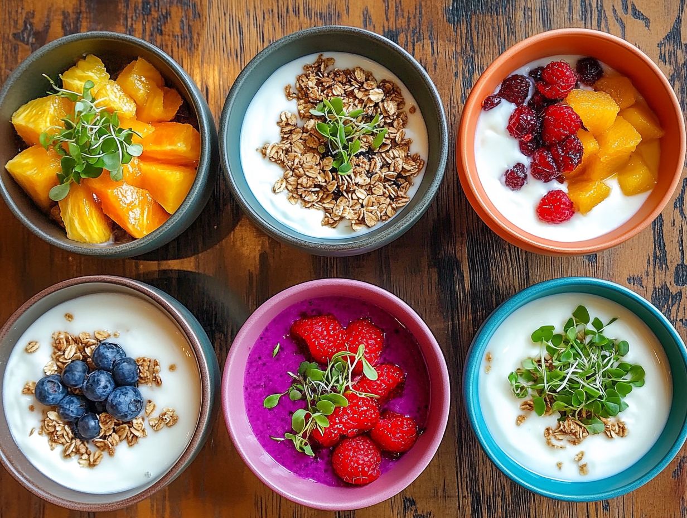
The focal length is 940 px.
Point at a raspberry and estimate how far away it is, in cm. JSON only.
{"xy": [556, 80], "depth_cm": 53.6}
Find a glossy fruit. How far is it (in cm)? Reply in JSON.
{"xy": [83, 216], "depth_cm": 52.7}
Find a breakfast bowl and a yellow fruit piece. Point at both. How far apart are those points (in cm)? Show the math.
Breakfast bowl: at (317, 157), depth ≈ 55.1 cm
Yellow fruit piece: at (35, 173), depth ≈ 52.7 cm
Difference across the image ≈ 15.7 cm
Depth difference = 55.1 - 52.7 = 2.4 cm
Straight-line distance = sqrt(difference across the image^2 + depth difference^2) = sqrt(15.7^2 + 2.4^2) = 15.9 cm
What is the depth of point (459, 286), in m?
0.576
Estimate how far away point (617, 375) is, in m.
0.547
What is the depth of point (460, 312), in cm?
57.5
